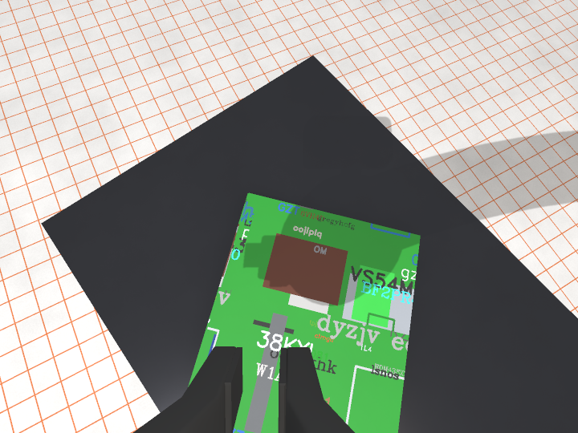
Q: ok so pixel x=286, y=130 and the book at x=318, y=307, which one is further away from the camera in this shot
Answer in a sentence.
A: Of pixel x=286, y=130 and the book at x=318, y=307, the more distant from the viewpoint is pixel x=286, y=130.
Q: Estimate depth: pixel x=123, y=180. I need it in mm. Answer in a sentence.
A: The z-distance from the camera to pixel x=123, y=180 is 247 millimeters.
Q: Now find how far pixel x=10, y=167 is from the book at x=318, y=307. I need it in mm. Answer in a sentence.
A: Between the book at x=318, y=307 and pixel x=10, y=167, the distance is 258 millimeters.
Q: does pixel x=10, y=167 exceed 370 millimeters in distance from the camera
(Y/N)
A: N
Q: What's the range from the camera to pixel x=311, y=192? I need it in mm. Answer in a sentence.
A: From the viewpoint of this photo, pixel x=311, y=192 is 253 millimeters away.
